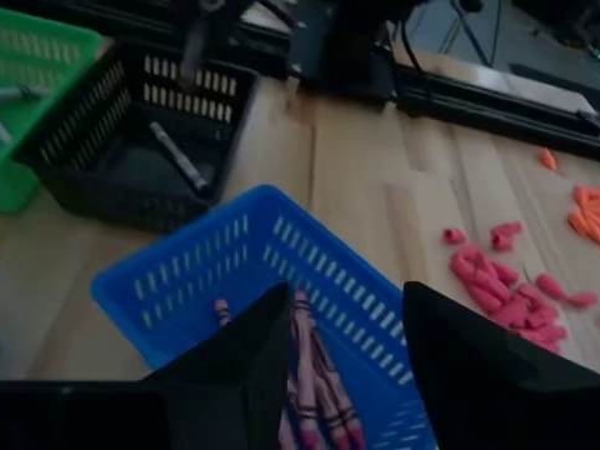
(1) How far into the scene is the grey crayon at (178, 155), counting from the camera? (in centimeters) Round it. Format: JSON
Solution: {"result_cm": 31}
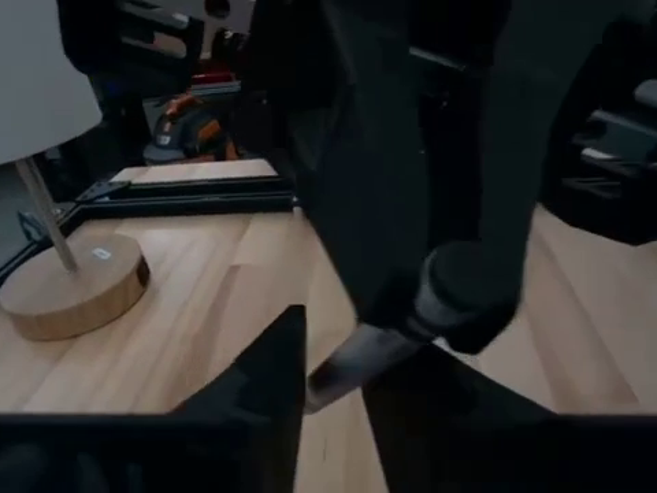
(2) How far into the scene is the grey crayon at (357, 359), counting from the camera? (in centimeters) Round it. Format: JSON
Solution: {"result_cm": 8}
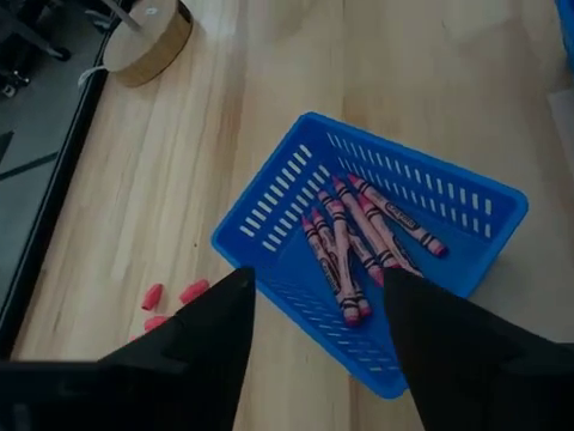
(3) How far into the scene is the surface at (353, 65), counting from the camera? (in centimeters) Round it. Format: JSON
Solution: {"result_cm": 35}
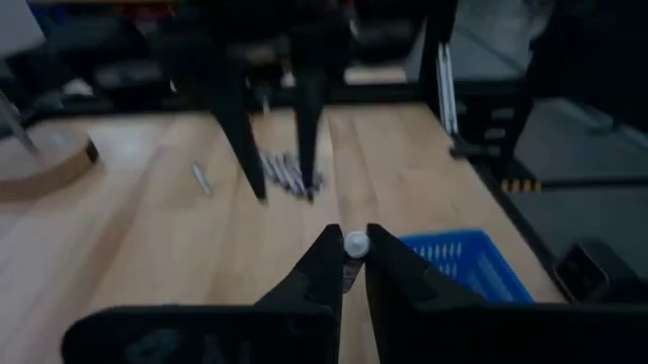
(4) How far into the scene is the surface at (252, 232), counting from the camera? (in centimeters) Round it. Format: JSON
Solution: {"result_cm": 37}
